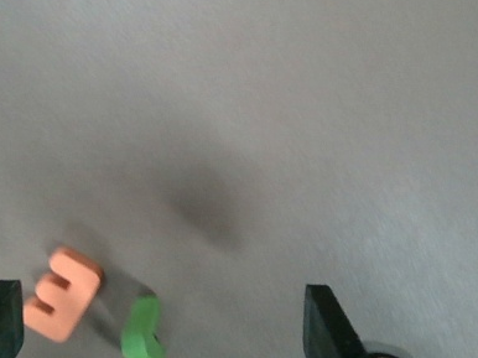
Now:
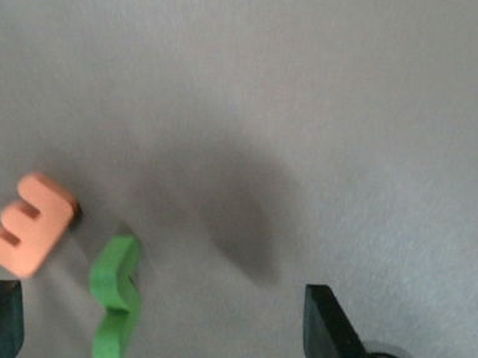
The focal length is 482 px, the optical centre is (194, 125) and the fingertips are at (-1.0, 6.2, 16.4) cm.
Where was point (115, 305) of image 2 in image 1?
out of view
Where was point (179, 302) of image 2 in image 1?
[198, 350]
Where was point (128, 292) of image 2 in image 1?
[153, 348]
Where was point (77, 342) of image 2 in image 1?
out of view
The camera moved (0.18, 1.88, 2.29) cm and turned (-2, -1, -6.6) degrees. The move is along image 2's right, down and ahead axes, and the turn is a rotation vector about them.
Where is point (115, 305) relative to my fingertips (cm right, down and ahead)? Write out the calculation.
Match in image 1: out of view, so can't triangulate
Estimated depth ≈ 14.9 cm
Right of the camera = (x − centre x) × depth ÷ focal length = (115 − 194) × 14.9 ÷ 482 = -2.4 cm
Down from the camera = (y − centre y) × depth ÷ focal length = (305 − 125) × 14.9 ÷ 482 = 5.6 cm
Offset = (right, down, depth) − fingertips = (-2.4, 5.6, 14.9) − (-1.0, 6.2, 16.4) = (-1.4, -0.6, -1.5) cm
Between the fingers? yes
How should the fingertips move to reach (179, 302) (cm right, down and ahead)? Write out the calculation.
Match in image 1: (198, 350)
Lens distortion: small
Without the rotation = (198, 350) rotated by (2, 1, 6.6) degrees = (182, 329)
Parallax in y = 329 − 302 = 27 px
Pixels from centre = 329 − 125 = 204 px
Depth = (focal length × move down − pixels from centre × move ahead) ÷ parallax = (482 × 1.88 − 204 × 2.29) ÷ 27 = (906.16 − 467.16) ÷ 27 = 439 ÷ 27 = 16.3 cm
Right of the camera = (x − centre x) × depth ÷ focal length = (179 − 194) × 16.3 ÷ 482 = -0.5 cm
Down from the camera = (y − centre y) × depth ÷ focal length = (302 − 125) × 16.3 ÷ 482 = 6.0 cm
Offset = (right, down, depth) − fingertips = (-0.5, 6.0, 16.3) − (-1.0, 6.2, 16.4) = (0.5, -0.2, -0.1) cm
Between the fingers? yes
